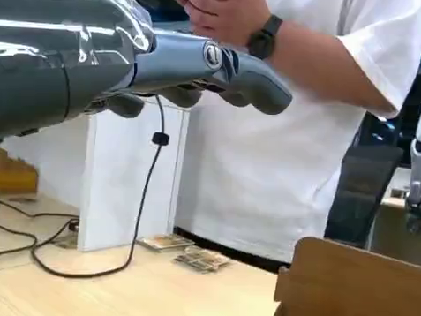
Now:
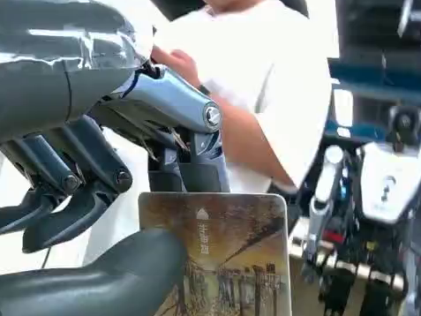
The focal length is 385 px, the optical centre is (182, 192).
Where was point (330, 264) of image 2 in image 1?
out of view
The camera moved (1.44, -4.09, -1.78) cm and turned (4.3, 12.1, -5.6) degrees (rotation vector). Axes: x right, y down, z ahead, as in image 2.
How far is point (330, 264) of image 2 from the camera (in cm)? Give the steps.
In image 1: out of view, so can't triangulate
Depth ≈ 181.4 cm
